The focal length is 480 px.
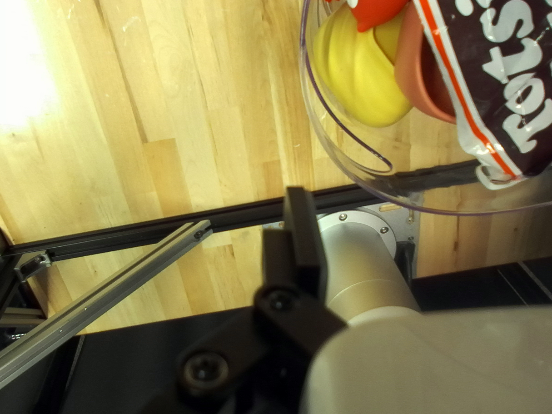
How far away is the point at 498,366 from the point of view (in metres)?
0.07

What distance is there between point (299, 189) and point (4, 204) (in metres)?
0.49

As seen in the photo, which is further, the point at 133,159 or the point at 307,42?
the point at 133,159

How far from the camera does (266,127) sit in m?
0.51

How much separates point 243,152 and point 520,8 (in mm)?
318

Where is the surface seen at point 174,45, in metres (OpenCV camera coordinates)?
(-0.096, -0.153, 0.455)

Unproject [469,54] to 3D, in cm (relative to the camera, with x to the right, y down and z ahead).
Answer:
(10.2, -8.1, 26.6)

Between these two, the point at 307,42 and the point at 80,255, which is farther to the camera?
the point at 80,255

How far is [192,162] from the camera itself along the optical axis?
519 millimetres

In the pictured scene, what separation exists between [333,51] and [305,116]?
172mm

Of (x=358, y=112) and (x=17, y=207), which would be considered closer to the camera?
(x=358, y=112)

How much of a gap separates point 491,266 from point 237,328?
619 millimetres

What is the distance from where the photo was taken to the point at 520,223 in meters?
0.61

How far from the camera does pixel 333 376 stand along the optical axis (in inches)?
2.79

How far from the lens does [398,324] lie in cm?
7.8

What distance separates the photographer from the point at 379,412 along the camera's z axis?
0.07 meters

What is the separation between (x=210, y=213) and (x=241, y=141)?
0.307 feet

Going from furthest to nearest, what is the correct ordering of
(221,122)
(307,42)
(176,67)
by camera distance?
(221,122) > (176,67) > (307,42)

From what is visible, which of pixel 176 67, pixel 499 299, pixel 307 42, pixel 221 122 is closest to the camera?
pixel 307 42

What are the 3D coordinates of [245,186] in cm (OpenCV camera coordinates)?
(-3.5, -2.3, 54.3)

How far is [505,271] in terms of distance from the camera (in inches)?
35.37

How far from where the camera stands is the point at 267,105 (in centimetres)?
49.9

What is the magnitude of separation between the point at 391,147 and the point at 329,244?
5.02 inches
